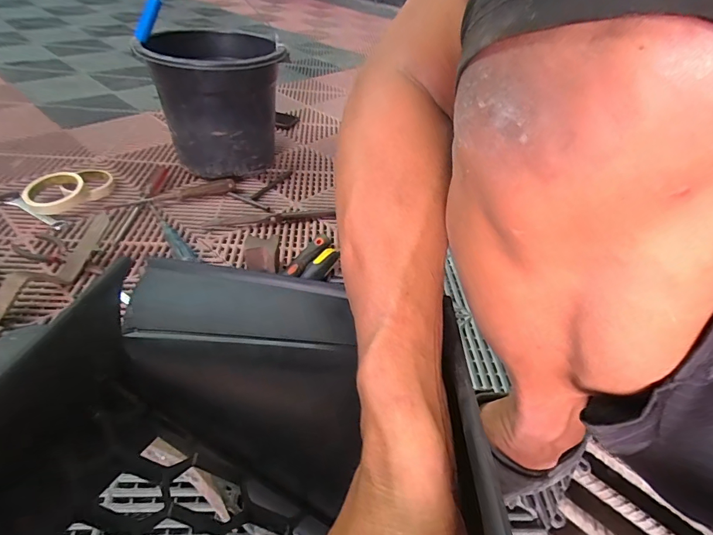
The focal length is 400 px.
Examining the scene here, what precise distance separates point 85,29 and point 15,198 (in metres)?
1.70

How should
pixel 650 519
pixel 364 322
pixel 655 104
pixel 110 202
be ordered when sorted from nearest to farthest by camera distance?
pixel 655 104 → pixel 364 322 → pixel 650 519 → pixel 110 202

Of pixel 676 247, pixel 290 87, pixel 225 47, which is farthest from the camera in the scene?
pixel 290 87

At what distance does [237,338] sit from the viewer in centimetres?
23.8

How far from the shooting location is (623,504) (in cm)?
43.7

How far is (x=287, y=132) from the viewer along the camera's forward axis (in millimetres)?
1078

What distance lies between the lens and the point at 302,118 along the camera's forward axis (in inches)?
46.17

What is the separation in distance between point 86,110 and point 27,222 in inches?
23.93

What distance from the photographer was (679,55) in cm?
8.7

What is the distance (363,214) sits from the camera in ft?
0.72

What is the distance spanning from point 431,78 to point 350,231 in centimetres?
10.0

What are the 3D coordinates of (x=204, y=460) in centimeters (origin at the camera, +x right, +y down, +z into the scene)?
(-8.8, 11.1, 23.1)

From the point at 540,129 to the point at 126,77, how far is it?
1.60 m

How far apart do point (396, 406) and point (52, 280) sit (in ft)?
2.00

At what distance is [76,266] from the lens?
0.61m

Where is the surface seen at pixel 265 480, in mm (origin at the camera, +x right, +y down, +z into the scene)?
(-55, 130, 243)

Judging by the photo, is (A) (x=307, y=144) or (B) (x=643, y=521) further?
(A) (x=307, y=144)

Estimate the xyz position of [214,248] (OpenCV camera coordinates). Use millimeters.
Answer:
(-240, -32, 675)

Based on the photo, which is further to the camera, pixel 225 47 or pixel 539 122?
pixel 225 47

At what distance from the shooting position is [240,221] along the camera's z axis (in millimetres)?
720

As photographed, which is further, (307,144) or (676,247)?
(307,144)

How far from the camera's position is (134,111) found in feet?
3.74

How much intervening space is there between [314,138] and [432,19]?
901mm
